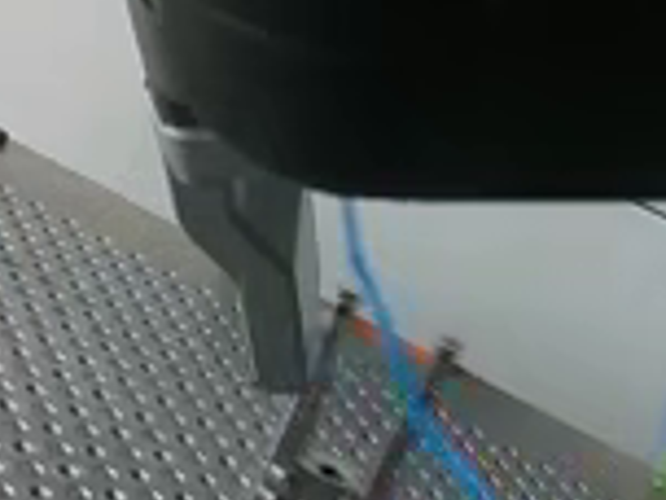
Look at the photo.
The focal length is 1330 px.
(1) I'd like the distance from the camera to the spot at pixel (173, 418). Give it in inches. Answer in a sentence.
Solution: Looking through the camera, the spot at pixel (173, 418) is about 23.0 inches away.
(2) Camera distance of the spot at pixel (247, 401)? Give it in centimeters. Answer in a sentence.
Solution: The camera is separated from the spot at pixel (247, 401) by 62.5 centimeters.
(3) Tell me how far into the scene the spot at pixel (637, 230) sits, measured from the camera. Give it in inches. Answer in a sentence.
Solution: The range from the camera to the spot at pixel (637, 230) is 43.0 inches.
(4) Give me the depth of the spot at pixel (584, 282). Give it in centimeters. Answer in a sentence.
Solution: From the viewpoint of this photo, the spot at pixel (584, 282) is 110.9 centimeters away.
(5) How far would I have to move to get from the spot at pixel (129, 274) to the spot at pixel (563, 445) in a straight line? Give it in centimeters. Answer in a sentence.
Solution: Measured point to point, the spot at pixel (129, 274) and the spot at pixel (563, 445) are 24.8 centimeters apart.
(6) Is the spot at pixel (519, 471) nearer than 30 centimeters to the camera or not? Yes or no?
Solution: no
